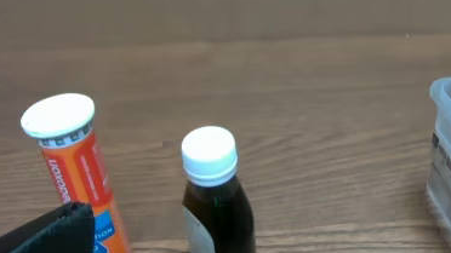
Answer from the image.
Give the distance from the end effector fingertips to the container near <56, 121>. Roughly 14.9 cm.
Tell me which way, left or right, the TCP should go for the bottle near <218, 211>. Left.
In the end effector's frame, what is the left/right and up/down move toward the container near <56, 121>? Left: 11.1 cm and down: 2.9 cm.
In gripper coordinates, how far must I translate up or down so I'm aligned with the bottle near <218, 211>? Down: 8.7 cm.
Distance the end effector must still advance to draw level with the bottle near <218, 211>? Roughly 9.6 cm.
